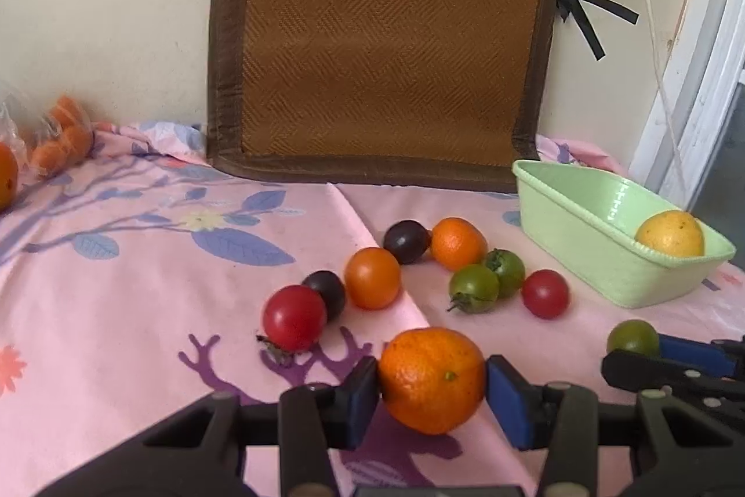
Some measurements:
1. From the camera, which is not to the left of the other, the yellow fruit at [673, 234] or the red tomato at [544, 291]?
the yellow fruit
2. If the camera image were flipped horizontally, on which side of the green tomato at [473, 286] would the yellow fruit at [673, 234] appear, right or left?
left
